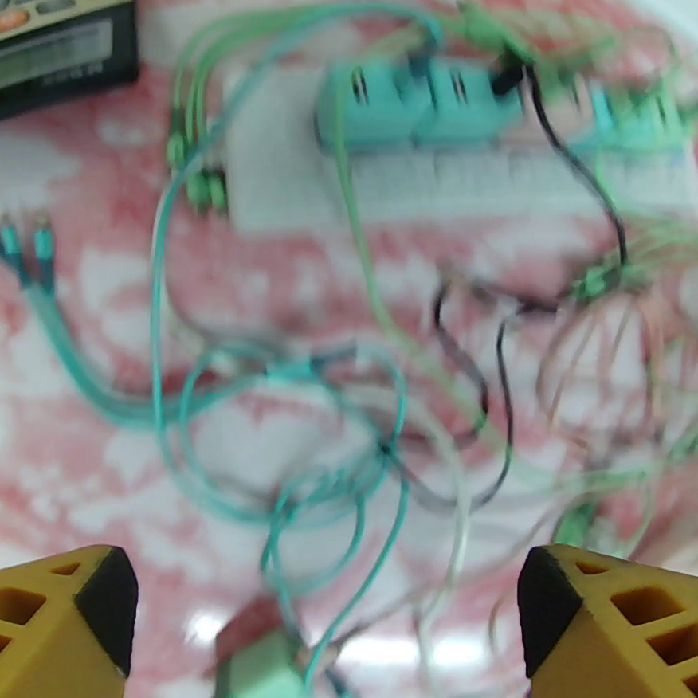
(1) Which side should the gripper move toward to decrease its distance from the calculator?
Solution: left
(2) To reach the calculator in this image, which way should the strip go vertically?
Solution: up
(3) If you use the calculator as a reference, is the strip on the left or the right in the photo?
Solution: right
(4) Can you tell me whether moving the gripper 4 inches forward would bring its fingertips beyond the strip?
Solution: no
